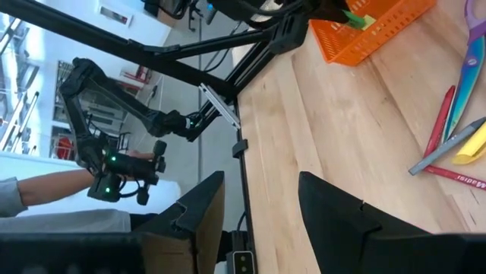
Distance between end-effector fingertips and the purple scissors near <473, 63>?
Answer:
29.8 cm
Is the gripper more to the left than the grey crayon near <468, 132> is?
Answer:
Yep
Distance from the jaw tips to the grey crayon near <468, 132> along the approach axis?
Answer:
14.3 cm
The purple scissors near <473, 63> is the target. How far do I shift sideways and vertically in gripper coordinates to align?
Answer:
Right by 23.8 cm, up by 4.0 cm
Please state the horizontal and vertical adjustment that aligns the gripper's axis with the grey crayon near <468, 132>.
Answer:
Right by 22.5 cm, down by 2.6 cm
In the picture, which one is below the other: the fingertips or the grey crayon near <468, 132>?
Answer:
The fingertips
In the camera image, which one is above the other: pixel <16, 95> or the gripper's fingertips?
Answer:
Pixel <16, 95>
